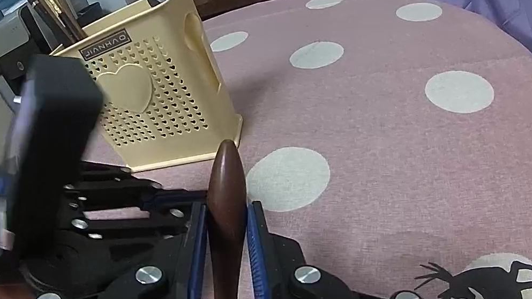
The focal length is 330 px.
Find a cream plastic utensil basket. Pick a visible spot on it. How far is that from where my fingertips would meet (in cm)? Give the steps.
Where the fingertips would meet: pixel (229, 219), depth ≈ 12.9 cm
Cream plastic utensil basket: pixel (167, 112), depth ≈ 29.2 cm
Forward = object depth - fingertip depth = 29.2 - 12.9 = 16.3 cm
Right of the fingertips ≈ -5.4 cm
Down from the fingertips ≈ -5.0 cm
Distance = sqrt(forward^2 + right^2 + down^2) = sqrt(16.3^2 + (-5.4)^2 + (-5.0)^2) = 17.9 cm
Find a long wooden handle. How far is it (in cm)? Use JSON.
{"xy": [226, 187], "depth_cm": 11.4}
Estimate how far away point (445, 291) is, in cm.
14.0
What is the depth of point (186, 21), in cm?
26.2
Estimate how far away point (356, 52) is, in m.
0.368
